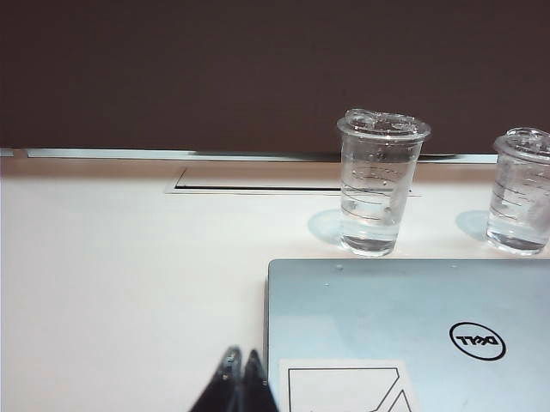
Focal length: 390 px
(1) Required end-effector translation to the white sticker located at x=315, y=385? Use a full sentence.
Solution: The move that takes the tool tip to the white sticker, in its own frame, is 3.1 cm to the right, 15.8 cm down and 11.1 cm forward.
(2) Do we move right or left to line up with the silver laptop? Use a full sentence.
Solution: Measured against the claw, the silver laptop lies right.
(3) would 82 cm of forward travel leave the gripper short of the lid located at x=362, y=124
Solution: no
(4) Is the cup located at x=381, y=142 left or right of the robot hand? Use a full sentence.
Solution: Measured against the claw, the cup located at x=381, y=142 lies right.
(5) Which way should the end effector shift to line up with the lid located at x=362, y=124, left or right? Use a full sentence.
Solution: To grasp the lid located at x=362, y=124, the jaws have to slide right.
